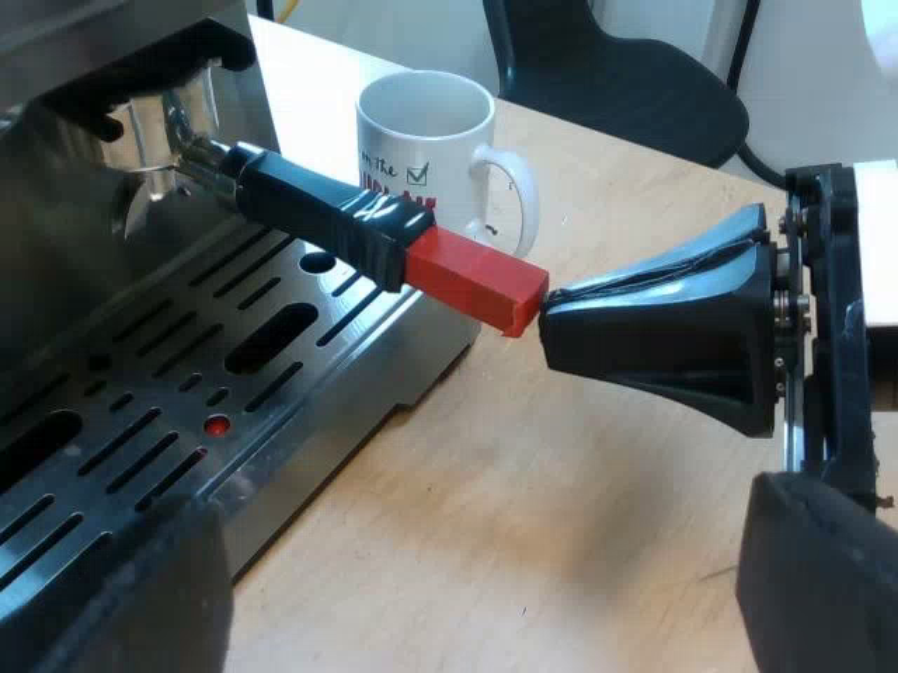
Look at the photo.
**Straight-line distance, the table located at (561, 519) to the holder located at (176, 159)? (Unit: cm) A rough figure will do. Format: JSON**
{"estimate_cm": 23}

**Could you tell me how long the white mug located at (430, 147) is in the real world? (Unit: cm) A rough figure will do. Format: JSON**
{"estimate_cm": 12}

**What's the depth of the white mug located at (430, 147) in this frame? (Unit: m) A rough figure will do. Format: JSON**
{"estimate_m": 0.47}

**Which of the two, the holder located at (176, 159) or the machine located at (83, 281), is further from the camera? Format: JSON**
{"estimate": "machine"}

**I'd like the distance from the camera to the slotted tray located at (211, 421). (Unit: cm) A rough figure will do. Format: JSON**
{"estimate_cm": 36}

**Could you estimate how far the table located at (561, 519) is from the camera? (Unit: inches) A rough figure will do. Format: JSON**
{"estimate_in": 16}

